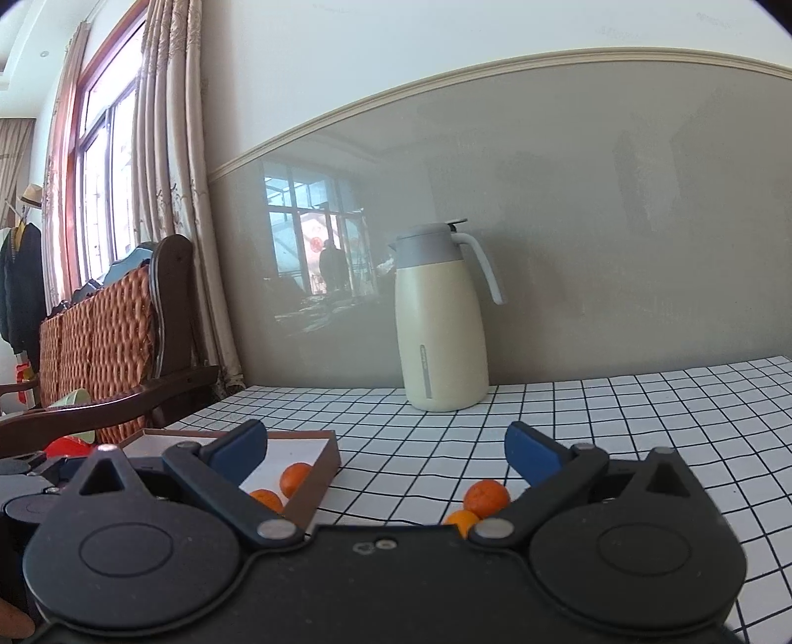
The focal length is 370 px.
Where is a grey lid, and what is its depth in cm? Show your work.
Position in the image: (424, 244)
Endpoints: (394, 249), (453, 240)
Size in the image = √((453 - 394)² + (249 - 240)²) = 60 px
Physical size ≈ 8.9 cm
Distance = focal length × physical size / size in the image = 370 × 8.9 / 60 = 54.9 cm
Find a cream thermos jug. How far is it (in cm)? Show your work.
Position in the image: (438, 314)
Endpoints: (443, 223), (456, 409)
Size in the image = √((456 - 443)² + (409 - 223)²) = 186 px
Physical size ≈ 26.8 cm
Distance = focal length × physical size / size in the image = 370 × 26.8 / 186 = 53.3 cm
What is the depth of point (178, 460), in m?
0.077
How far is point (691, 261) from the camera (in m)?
0.444
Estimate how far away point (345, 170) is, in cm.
67.4
